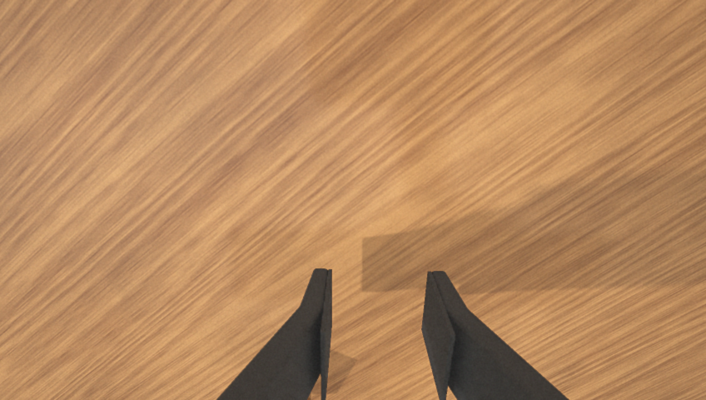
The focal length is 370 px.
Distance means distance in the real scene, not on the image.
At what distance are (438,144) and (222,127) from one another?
7.2 cm

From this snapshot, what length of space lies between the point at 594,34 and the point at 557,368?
132mm

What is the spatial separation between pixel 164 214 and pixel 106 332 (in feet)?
0.209

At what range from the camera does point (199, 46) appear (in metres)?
0.113

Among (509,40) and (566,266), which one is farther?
(566,266)

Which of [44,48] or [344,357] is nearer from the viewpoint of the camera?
[44,48]

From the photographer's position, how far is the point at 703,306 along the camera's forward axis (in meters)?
0.146

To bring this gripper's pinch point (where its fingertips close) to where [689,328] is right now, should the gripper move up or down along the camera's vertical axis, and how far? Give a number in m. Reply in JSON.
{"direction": "down", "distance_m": 0.019}

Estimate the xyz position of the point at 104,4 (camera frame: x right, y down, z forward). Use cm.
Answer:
(-7.4, -5.8, 10.9)

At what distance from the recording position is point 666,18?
4.31 inches

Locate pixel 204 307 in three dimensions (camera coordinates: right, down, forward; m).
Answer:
(-0.060, 0.044, 0.148)

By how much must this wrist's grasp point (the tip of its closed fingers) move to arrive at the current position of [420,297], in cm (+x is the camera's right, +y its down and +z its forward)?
(1.8, 0.5, 2.1)

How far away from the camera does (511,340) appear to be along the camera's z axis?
0.153 meters

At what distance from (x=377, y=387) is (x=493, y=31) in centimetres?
14.7

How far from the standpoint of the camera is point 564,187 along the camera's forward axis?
0.422 feet

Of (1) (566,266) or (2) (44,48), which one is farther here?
(1) (566,266)

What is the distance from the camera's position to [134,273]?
143 mm

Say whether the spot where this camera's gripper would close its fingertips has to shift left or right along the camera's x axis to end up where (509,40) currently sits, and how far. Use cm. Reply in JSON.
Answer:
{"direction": "right", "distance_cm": 3.9}

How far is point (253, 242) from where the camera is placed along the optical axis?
0.138 m

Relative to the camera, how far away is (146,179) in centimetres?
12.9

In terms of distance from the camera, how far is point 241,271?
14.2 centimetres

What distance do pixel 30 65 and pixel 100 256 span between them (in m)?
0.069

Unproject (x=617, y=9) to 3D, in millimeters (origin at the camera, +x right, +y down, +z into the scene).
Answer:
(78, -56, 109)

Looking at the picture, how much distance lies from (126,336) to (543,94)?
0.603 feet

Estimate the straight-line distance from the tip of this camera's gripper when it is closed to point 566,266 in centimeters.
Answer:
7.5
